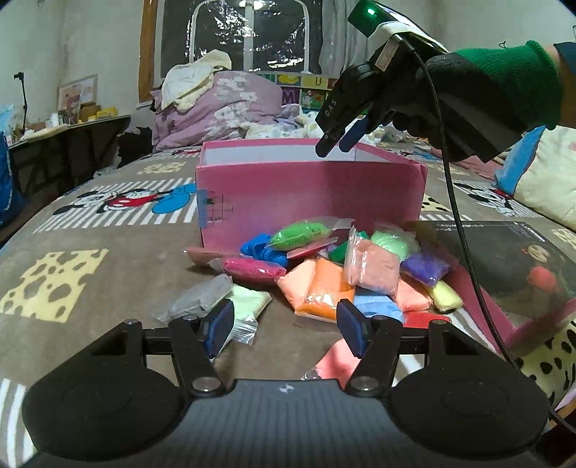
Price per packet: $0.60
(1) Distance of the pink box lid @ 511,274 from the lens (millimetres)? Roughly is fine. Answer in a sentence.
Solution: From the look of it, the pink box lid @ 511,274 is 226mm from the camera.
(2) What's the camera depth reading for the pale green packet @ 248,302 (millimetres)? Roughly is fine. Answer in a sentence.
Solution: The camera sees the pale green packet @ 248,302 at a depth of 207mm.
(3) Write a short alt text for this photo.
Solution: Colourful wrapped packets lie on a patterned cloth in front of an open pink box, with a black gripper in the foreground.
(4) Of pixel 375,188 and the grey packet @ 202,297, which is a longer way from the camera? Answer in a sentence.
Solution: Seen from the camera, of pixel 375,188 and the grey packet @ 202,297 the further one is pixel 375,188.
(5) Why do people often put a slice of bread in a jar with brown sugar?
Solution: The bread gives off moisture that keeps the sugar soft.
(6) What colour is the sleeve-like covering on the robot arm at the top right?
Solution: Dark green
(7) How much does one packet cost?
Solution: One packet costs $0.60.
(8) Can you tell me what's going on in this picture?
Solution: A robot's gripper faces a pile of small wrapped packets beside a pink box, while a second black robot arm reaches in from the upper right.
